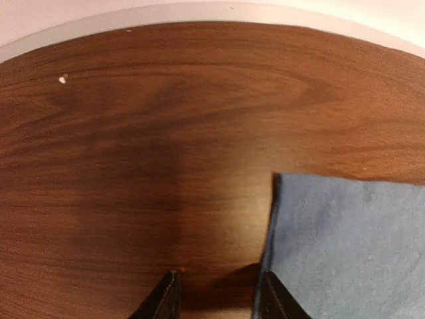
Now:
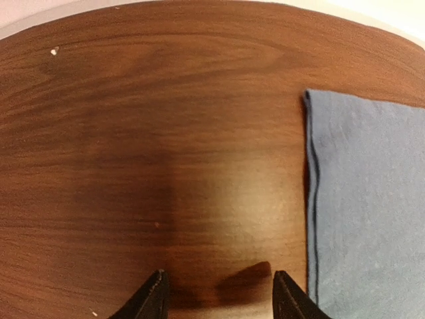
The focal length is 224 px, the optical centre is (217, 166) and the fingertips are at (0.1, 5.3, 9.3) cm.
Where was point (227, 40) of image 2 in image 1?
[250, 72]
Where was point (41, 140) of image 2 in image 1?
[56, 178]
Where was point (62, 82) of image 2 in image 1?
[74, 115]
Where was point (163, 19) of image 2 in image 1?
[180, 46]
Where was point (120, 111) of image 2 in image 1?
[136, 153]
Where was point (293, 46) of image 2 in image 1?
[317, 77]
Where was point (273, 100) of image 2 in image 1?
[298, 140]
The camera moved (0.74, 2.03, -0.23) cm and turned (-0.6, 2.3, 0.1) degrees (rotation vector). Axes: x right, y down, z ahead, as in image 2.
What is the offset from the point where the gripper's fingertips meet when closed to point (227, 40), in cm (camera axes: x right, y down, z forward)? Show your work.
In image 1: (250, 72)
Lens distortion: too large to triangulate
Depth ≈ 11.4 cm
Right of the camera ≈ 0.5 cm
Down from the camera ≈ -7.2 cm
From the fingertips = (right, down, depth) - fingertips = (0.5, -7.2, 11.4) - (0.1, 5.3, 9.3) = (0.4, -12.5, 2.1) cm
Would the fingertips close on that exact spot? no
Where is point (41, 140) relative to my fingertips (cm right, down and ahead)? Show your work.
In image 1: (56, 178)
Lens distortion: too large to triangulate
Depth ≈ 9.8 cm
Right of the camera ≈ -9.9 cm
Down from the camera ≈ -1.4 cm
From the fingertips = (right, down, depth) - fingertips = (-9.9, -1.4, 9.8) - (0.1, 5.3, 9.3) = (-10.0, -6.7, 0.5) cm
Would the fingertips close on that exact spot? no
